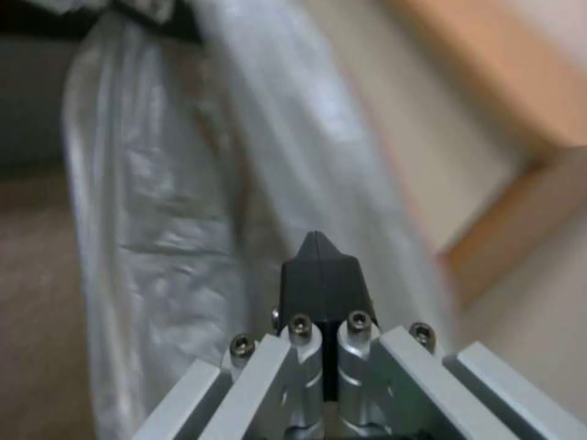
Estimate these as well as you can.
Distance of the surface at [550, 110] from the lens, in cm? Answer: 20 centimeters.
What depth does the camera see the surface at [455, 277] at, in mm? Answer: 275 millimeters.
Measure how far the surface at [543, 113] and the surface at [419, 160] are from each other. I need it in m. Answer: 0.09 meters.
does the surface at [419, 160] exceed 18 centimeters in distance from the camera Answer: Yep.
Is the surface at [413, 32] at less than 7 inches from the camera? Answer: Nope.
